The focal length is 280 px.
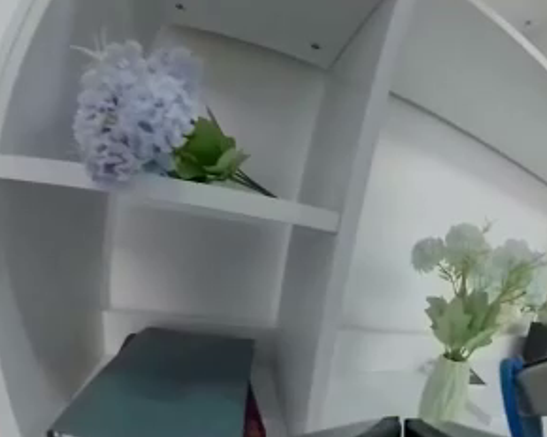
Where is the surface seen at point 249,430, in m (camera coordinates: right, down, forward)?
(-0.035, 0.180, 0.220)

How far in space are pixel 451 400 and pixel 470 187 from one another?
432mm

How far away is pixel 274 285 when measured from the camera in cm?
44.7

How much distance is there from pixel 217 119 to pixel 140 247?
0.21 m

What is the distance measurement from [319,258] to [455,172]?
1.335ft

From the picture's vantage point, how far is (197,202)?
0.661ft

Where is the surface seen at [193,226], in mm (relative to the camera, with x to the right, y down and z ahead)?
(-116, 11, 443)

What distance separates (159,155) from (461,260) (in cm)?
28.4

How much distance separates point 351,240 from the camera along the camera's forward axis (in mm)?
211

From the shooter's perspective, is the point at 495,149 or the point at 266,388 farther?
the point at 495,149

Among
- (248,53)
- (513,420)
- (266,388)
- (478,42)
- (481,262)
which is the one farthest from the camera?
(248,53)

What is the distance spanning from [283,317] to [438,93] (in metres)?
0.42

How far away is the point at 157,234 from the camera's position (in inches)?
17.30

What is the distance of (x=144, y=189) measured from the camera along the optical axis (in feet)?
0.65

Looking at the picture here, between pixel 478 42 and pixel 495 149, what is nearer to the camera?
pixel 478 42

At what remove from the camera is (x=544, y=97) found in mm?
269

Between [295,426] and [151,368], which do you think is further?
[151,368]

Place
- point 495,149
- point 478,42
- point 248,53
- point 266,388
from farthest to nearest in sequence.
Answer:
point 495,149 > point 248,53 > point 266,388 > point 478,42

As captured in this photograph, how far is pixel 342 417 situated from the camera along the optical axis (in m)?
0.32

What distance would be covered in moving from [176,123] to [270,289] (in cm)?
32.7

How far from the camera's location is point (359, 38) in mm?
301

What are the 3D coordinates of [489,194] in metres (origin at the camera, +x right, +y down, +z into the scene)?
(0.442, -0.071, 0.490)

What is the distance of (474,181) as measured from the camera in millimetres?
486
